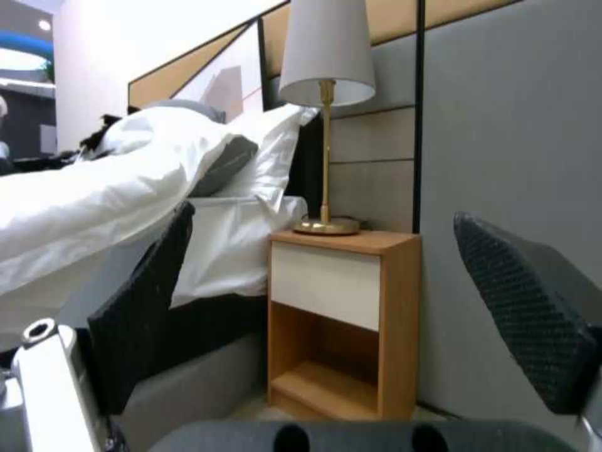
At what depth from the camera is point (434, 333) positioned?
0.922 m

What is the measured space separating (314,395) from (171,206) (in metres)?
0.565

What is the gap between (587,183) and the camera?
2.240ft

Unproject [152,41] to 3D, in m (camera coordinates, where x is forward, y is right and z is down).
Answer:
(2.072, -1.016, -0.954)

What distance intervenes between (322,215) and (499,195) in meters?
0.488

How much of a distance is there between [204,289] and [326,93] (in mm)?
563

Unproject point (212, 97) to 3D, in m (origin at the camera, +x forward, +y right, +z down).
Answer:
(1.436, -0.413, -0.459)

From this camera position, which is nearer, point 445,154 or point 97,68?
point 445,154

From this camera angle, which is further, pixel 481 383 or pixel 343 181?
pixel 343 181

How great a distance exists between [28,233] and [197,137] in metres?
0.409

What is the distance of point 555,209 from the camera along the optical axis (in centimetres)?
72.2

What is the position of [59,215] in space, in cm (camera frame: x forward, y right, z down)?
(53.7, -42.8, -1.7)

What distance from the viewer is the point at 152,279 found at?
0.313ft

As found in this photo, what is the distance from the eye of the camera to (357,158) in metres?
1.068

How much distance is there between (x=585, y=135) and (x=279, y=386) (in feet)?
3.028

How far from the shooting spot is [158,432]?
729 millimetres

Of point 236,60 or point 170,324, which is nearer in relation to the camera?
point 170,324

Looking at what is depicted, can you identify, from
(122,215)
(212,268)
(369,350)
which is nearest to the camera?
(122,215)

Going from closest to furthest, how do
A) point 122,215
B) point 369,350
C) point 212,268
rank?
point 122,215, point 212,268, point 369,350

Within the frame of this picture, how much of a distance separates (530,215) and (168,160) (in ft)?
2.953

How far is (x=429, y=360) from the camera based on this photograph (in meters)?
0.935

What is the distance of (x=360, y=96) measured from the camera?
0.974 metres

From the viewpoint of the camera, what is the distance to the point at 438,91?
2.924 feet
